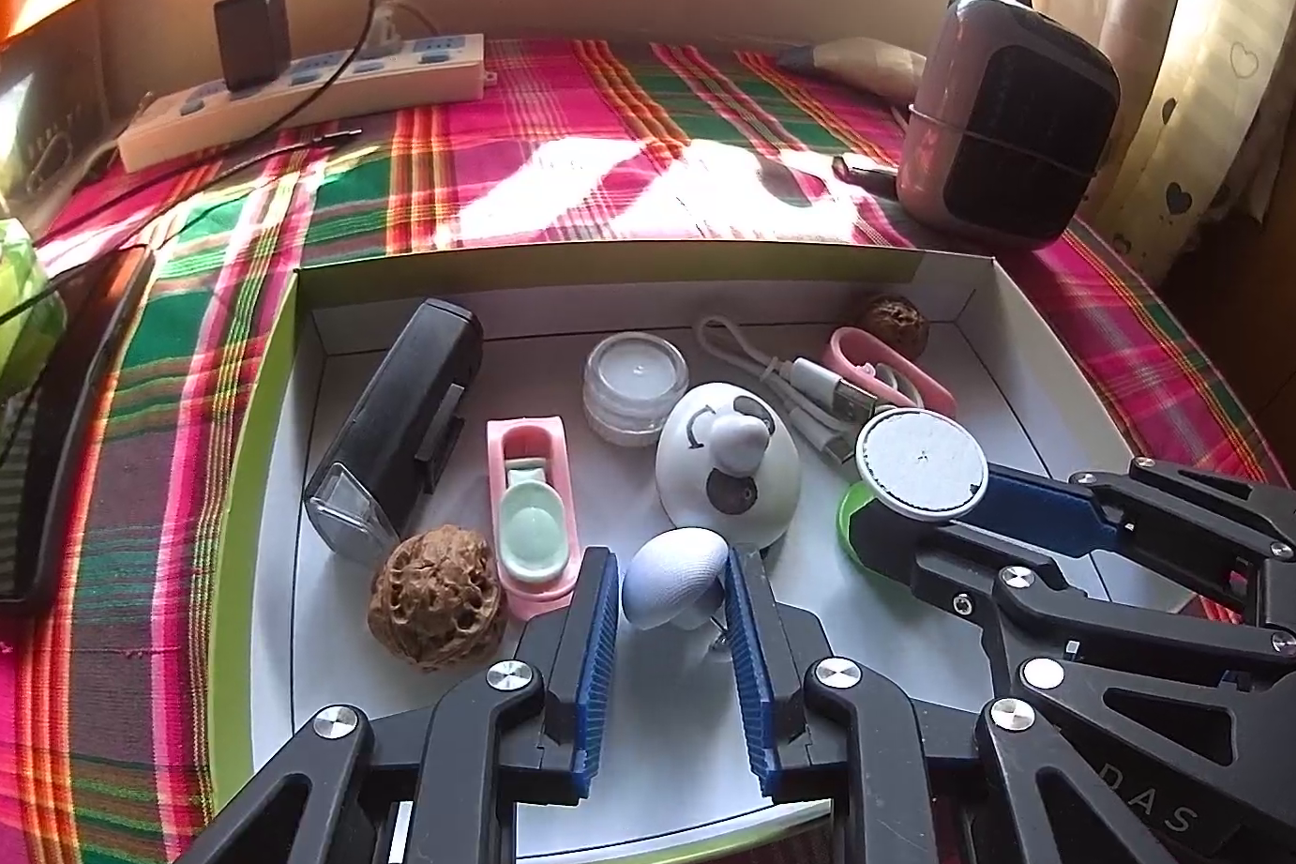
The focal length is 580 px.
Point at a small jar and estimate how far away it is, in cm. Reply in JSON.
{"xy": [635, 382], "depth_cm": 14.7}
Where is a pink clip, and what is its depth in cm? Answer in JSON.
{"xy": [854, 348], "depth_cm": 17.4}
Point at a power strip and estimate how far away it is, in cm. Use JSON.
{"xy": [437, 68], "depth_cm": 26.8}
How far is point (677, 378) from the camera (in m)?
0.15
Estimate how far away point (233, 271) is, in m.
0.18
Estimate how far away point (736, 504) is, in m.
0.13
